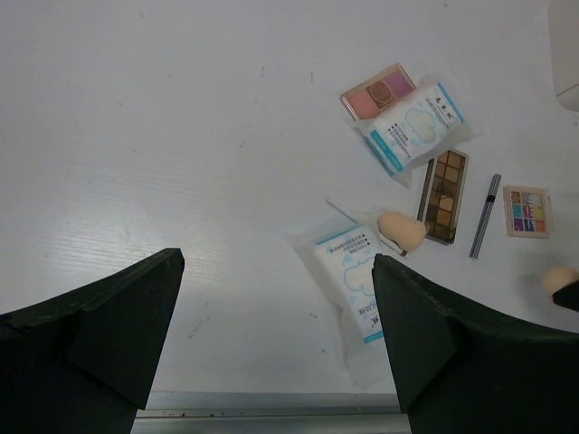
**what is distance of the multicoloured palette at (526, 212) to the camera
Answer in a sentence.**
The depth is 19.5 inches.

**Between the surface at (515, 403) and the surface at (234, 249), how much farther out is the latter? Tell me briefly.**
Roughly 13.0 inches farther from the camera.

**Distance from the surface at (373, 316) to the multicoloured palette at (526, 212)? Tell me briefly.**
Around 11.8 inches, point to point.

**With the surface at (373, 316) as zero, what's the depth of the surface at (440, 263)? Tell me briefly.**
3.1 inches behind.

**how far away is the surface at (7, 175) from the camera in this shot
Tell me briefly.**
Somewhere near 13.8 inches.

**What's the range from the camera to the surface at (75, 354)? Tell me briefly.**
Estimated at 3.0 inches.

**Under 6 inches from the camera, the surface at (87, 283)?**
no

